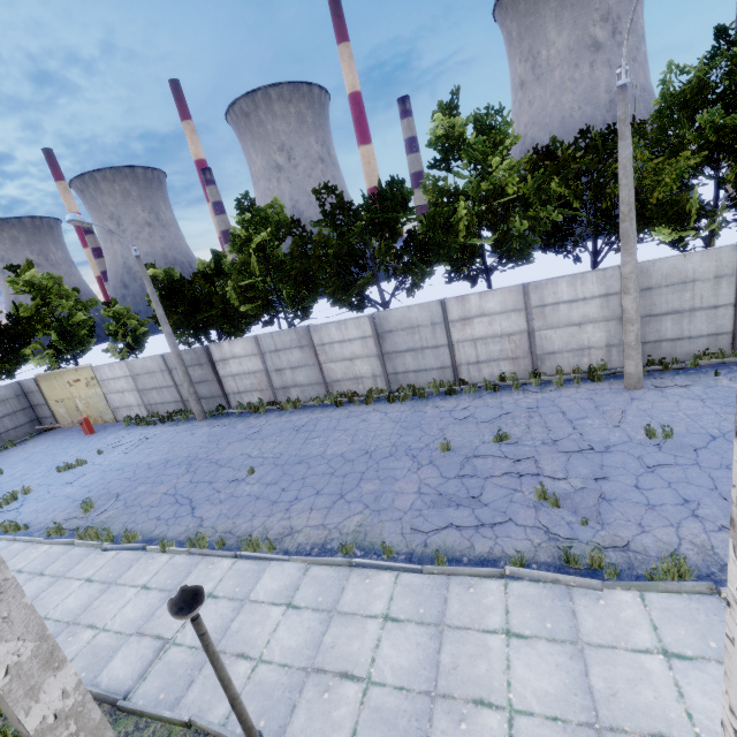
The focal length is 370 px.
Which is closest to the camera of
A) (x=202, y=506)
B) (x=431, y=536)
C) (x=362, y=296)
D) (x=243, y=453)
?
(x=431, y=536)

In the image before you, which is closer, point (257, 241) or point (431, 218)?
point (431, 218)

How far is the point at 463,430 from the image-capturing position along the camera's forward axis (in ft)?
38.8

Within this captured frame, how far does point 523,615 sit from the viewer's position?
5.90 meters

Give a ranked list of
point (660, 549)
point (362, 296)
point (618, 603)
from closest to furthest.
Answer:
point (618, 603) → point (660, 549) → point (362, 296)

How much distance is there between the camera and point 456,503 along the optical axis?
28.7 ft

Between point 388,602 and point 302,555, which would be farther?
point 302,555

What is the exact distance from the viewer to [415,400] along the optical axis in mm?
15258

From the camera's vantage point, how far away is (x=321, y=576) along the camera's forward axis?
25.0 ft

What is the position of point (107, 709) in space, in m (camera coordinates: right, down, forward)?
(-4.27, 5.60, 6.04)

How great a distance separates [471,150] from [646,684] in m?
15.7

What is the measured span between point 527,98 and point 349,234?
71.2 m

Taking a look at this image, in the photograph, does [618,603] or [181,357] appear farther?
[181,357]

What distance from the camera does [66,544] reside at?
11.1m

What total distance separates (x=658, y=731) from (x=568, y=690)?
3.04ft

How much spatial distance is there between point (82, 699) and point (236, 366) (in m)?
14.9

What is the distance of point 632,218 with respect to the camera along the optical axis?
1034cm

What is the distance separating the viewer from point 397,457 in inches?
445

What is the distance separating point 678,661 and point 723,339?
38.2 ft

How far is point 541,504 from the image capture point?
26.4ft

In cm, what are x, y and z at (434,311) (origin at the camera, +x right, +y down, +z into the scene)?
(265, -229, 1477)

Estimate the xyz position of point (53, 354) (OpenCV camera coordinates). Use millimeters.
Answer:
(-23985, -1096, 28062)

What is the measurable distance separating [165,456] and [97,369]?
34.1ft
